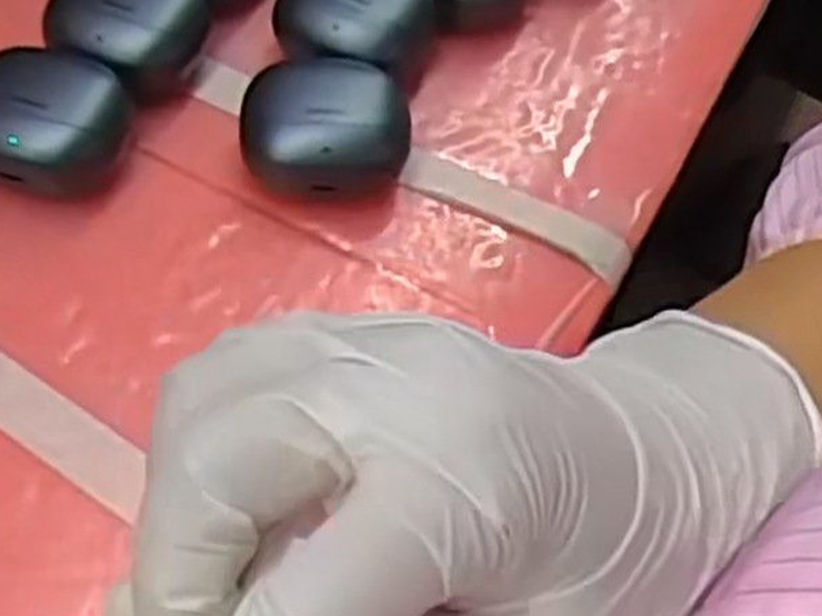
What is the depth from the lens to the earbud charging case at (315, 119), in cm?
35.1
